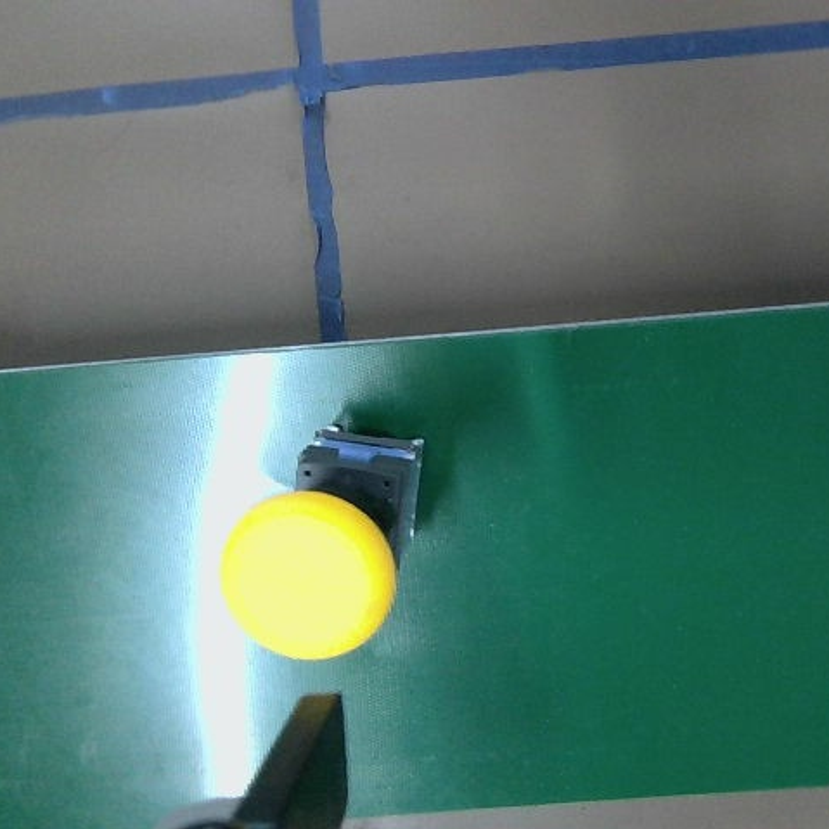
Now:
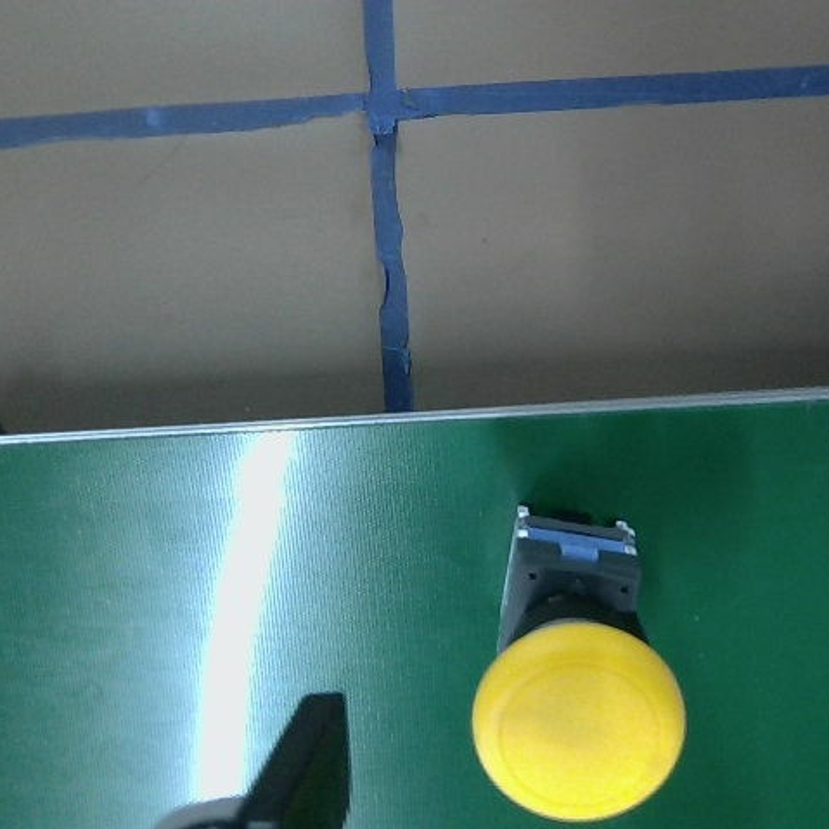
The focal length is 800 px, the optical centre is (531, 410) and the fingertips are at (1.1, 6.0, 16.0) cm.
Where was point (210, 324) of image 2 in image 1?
[162, 280]
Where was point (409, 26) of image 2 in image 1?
[332, 7]
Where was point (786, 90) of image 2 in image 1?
[674, 55]
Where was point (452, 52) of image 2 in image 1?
[371, 29]
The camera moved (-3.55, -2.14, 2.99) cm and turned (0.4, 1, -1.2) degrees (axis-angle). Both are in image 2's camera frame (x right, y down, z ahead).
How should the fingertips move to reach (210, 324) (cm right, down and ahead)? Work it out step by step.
Match in image 1: (162, 280)
Lens distortion: small
Without the rotation = (162, 280) rotated by (-0.4, -1, 1.2) degrees = (148, 277)
Parallax in x = 148 - 210 = -62 px
Pixels from centre = 148 - 531 = -383 px
Depth = (focal length * move right - pixels from centre * move ahead) / parallax = (800 * (-3.55) - (-383) * 2.99) / (-62) = (-2840 - (-1145.17)) / (-62) = -1694.83 / (-62) = 27.3 cm
Right of the camera = (x - centre x) * depth / focal length = (210 - 531) * 27.3 / 800 = -11.0 cm
Down from the camera = (y - centre y) * depth / focal length = (324 - 410) * 27.3 / 800 = -2.9 cm
Offset = (right, down, depth) - fingertips = (-11.0, -2.9, 27.3) - (1.1, 6.0, 16.0) = (-12.1, -8.9, 11.3) cm
Would closing now pinch that exact spot? no
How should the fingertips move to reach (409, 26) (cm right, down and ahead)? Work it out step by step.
Match in image 1: (332, 7)
Lens distortion: small
Without the rotation = (332, 7) rotated by (-0.4, -1, 1.2) degrees = (326, 8)
Parallax in x = 326 - 409 = -83 px
Pixels from centre = 326 - 531 = -205 px
Depth = (focal length * move right - pixels from centre * move ahead) / parallax = (800 * (-3.55) - (-205) * 2.99) / (-83) = (-2840 - (-612.95)) / (-83) = -2227.05 / (-83) = 26.8 cm
Right of the camera = (x - centre x) * depth / focal length = (409 - 531) * 26.8 / 800 = -4.1 cm
Down from the camera = (y - centre y) * depth / focal length = (26 - 410) * 26.8 / 800 = -12.9 cm
Offset = (right, down, depth) - fingertips = (-4.1, -12.9, 26.8) - (1.1, 6.0, 16.0) = (-5.2, -18.9, 10.8) cm
Would closing now pinch that exact spot? no
